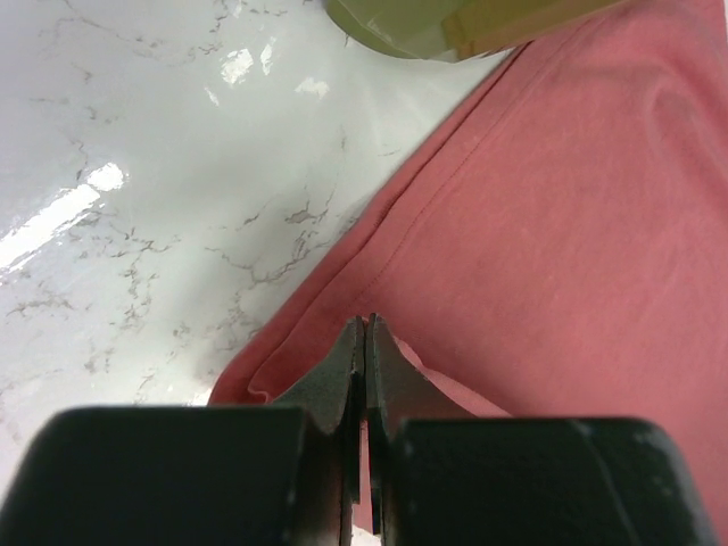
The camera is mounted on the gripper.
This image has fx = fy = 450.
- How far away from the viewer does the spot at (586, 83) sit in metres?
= 0.261
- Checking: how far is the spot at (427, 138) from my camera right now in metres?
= 0.222
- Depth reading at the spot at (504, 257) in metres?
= 0.252
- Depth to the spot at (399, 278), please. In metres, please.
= 0.224
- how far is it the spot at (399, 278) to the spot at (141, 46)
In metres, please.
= 0.146
